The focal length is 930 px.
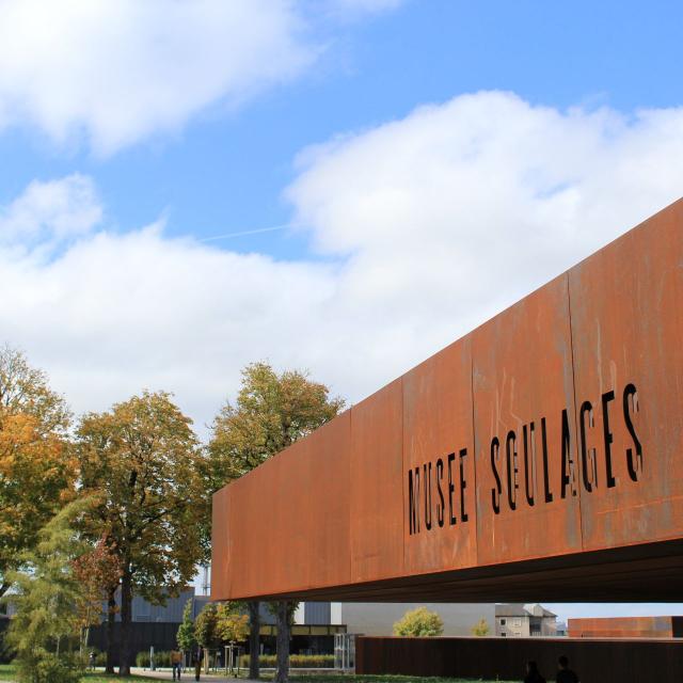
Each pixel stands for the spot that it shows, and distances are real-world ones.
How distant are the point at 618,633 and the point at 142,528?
31781 millimetres

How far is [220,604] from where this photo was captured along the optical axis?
52344 millimetres

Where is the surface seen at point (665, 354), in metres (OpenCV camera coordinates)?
(3.31, 0.14, 9.52)

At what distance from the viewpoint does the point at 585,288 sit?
10.9 m

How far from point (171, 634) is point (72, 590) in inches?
1986

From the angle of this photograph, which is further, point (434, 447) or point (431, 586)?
point (431, 586)

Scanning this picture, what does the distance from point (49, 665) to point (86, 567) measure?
18.1 m

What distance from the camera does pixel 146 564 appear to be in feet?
142

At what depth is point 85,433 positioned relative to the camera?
45.2 m

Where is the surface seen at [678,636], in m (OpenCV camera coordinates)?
(17.49, 15.33, 48.41)

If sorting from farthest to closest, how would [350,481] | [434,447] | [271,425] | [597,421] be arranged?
[271,425], [350,481], [434,447], [597,421]

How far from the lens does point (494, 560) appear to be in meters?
12.7

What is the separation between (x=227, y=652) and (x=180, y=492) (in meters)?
21.3

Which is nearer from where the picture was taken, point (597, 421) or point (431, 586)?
point (597, 421)

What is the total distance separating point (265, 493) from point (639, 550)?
656 inches

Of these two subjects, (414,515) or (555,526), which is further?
(414,515)

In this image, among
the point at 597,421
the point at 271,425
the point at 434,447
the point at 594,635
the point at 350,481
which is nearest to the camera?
the point at 597,421

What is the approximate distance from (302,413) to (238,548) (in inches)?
776

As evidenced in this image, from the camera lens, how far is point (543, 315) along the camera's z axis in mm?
11898

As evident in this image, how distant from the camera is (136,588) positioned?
44.3m

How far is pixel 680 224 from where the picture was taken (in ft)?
30.9

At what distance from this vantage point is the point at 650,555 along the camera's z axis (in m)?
11.0

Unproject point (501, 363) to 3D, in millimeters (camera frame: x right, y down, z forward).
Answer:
(2203, 302, 12867)
